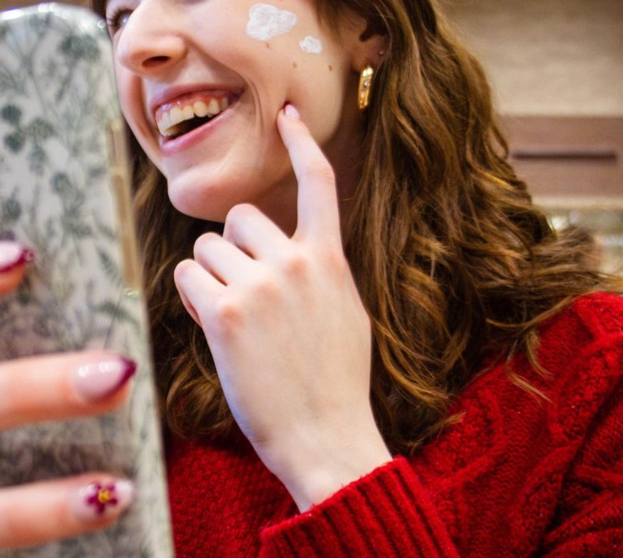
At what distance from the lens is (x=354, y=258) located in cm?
99

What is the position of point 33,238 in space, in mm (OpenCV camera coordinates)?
(-146, -21, 408)

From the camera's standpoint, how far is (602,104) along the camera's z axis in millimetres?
5064

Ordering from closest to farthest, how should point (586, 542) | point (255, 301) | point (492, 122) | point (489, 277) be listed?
point (255, 301) < point (586, 542) < point (489, 277) < point (492, 122)

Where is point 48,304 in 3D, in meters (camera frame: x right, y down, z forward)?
(-0.14, 0.01, 0.41)

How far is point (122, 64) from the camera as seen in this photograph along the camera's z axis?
865mm

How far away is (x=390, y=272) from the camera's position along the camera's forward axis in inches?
37.5

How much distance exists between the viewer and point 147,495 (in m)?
0.40

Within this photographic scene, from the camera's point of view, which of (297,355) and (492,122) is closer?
(297,355)

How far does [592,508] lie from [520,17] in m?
4.77

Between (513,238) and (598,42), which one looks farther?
(598,42)

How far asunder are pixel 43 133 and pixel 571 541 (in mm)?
609

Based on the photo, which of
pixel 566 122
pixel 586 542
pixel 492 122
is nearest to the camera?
pixel 586 542

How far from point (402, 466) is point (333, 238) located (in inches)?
7.9

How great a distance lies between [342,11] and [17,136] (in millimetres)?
652

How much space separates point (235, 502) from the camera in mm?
850

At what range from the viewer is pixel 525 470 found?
32.3 inches

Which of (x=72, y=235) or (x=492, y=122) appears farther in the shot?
(x=492, y=122)

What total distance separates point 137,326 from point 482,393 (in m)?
0.56

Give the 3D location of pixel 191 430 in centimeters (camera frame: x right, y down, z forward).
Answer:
(-14, 18, 92)

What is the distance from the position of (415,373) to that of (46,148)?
1.87 ft

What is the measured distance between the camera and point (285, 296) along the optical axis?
0.64m

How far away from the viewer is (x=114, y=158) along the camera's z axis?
397mm
